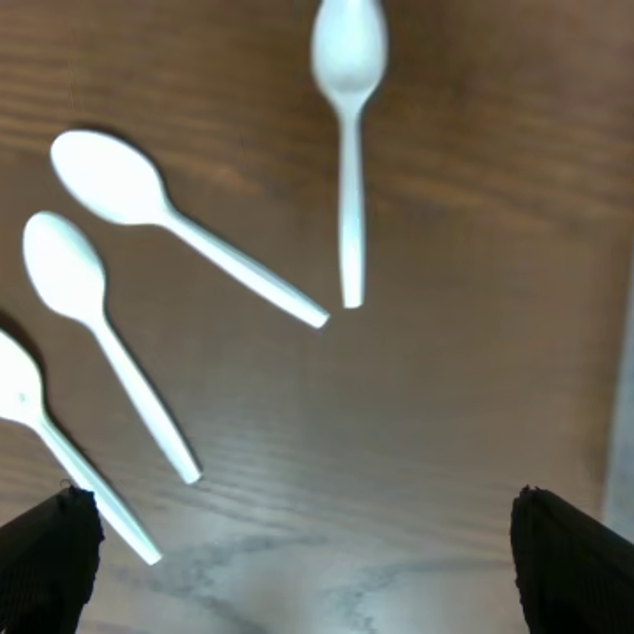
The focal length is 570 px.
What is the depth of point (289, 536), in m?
0.32
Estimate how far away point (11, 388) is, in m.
0.31
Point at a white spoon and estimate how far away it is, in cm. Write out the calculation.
Location: (60, 258)
Edges: (33, 217), (192, 481)
Apparent size = sqrt((192 - 33)^2 + (481 - 217)^2) = 308 px
Actual size ≈ 16.8 cm
Distance from the camera = focal length * actual size / apparent size = 570 * 16.8 / 308 = 31.1 cm
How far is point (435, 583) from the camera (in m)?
0.31
